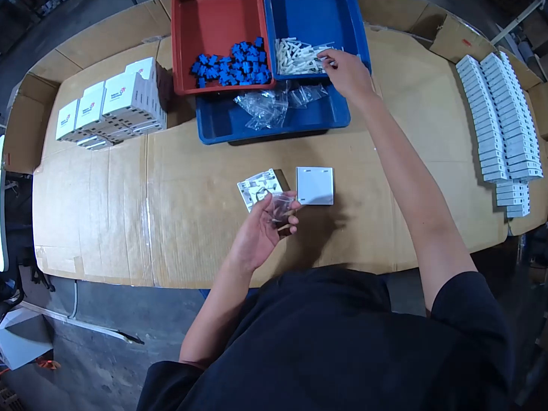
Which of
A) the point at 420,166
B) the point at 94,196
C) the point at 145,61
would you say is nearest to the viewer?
the point at 420,166

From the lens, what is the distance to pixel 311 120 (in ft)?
1.743

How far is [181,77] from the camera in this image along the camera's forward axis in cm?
46.3

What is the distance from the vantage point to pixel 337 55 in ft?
1.241

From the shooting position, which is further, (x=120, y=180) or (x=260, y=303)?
(x=120, y=180)

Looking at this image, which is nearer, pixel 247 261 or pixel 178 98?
pixel 247 261

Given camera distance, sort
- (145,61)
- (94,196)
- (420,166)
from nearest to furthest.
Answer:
(420,166), (145,61), (94,196)

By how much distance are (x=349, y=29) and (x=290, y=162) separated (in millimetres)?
398

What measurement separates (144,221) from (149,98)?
0.304m

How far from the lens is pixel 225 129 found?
530mm

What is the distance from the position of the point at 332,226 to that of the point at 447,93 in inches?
23.85

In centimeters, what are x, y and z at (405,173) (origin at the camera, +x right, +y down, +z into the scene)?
(23.4, -5.7, 36.1)

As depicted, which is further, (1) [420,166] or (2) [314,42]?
(2) [314,42]

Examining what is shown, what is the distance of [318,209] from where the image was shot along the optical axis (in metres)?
0.528

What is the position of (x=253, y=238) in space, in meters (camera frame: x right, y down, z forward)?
(-0.036, 0.059, 0.411)

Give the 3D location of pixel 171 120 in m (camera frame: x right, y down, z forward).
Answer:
(-0.265, -0.224, 0.536)

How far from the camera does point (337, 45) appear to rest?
0.464m

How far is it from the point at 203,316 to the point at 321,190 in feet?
1.210

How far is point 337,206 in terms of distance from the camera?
20.82 inches

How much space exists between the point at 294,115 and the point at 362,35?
27.9 centimetres

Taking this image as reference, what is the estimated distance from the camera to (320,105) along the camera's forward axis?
0.537 meters

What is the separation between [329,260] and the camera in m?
0.519

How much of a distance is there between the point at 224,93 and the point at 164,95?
16.2cm
